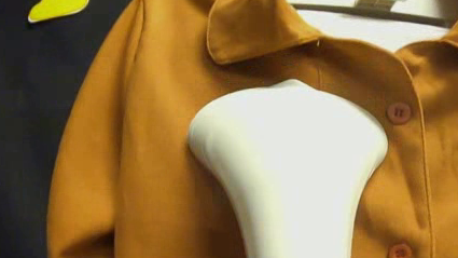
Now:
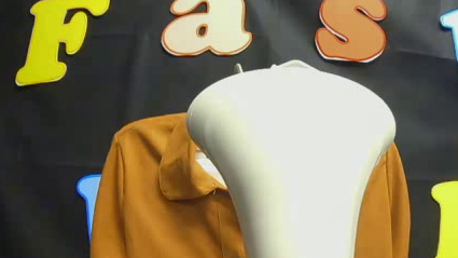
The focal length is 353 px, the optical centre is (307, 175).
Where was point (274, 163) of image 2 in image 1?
moved
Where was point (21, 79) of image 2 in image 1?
[34, 15]
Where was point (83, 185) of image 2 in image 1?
hidden
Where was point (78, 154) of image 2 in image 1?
hidden
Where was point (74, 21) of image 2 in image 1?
out of view
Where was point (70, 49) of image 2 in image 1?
out of view
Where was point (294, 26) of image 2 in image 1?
out of view
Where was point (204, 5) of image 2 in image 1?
out of view
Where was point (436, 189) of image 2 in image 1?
out of view
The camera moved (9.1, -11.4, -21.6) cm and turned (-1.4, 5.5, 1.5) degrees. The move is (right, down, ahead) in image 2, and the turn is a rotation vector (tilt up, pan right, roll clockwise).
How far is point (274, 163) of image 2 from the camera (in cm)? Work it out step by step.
In image 1: it moved, so can't triangulate
Estimated depth ≈ 12.0 cm
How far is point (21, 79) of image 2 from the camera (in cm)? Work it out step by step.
In image 1: (34, 15)
Lens distortion: too large to triangulate
Estimated depth ≈ 68.4 cm
